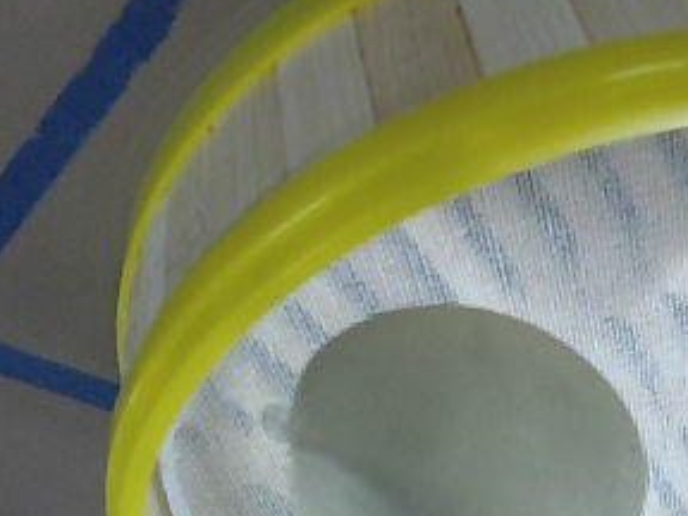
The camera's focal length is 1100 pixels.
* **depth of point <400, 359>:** 15.7 cm.
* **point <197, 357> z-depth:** 18.1 cm.
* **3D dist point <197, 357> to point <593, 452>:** 6.6 cm.
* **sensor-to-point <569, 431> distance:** 15.3 cm.
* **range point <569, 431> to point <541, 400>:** 0.6 cm.
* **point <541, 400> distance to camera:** 15.5 cm.
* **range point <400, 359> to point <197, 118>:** 7.6 cm.
